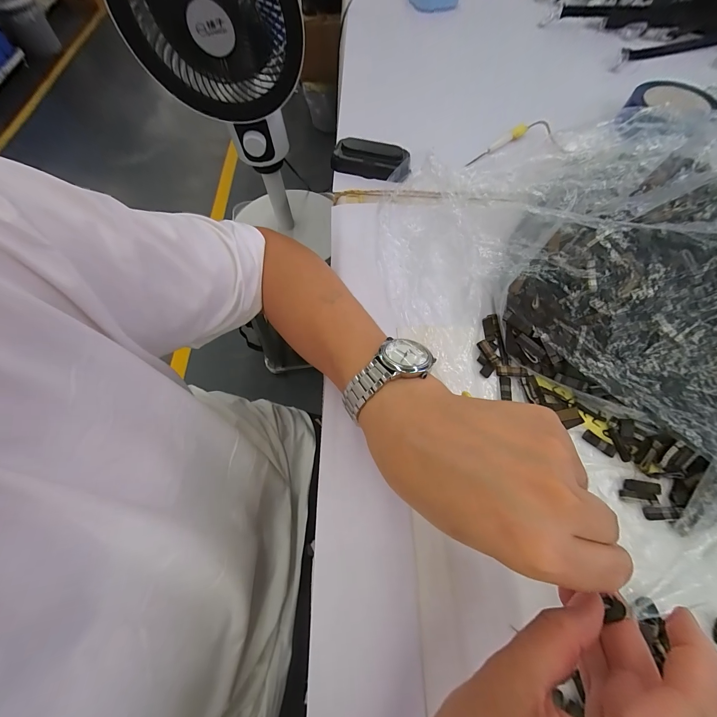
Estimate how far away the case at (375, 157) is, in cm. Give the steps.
Opposite edges: (332, 154), (410, 169)
True size ~ 10.7 cm
Size in pixels = sqrt((410 - 332)**2 + (169 - 154)**2) = 79 px
Focal length ~ 300 px
Depth = focal length * true size / size in pixels = 300 * 10.7 / 79 = 40.6 cm
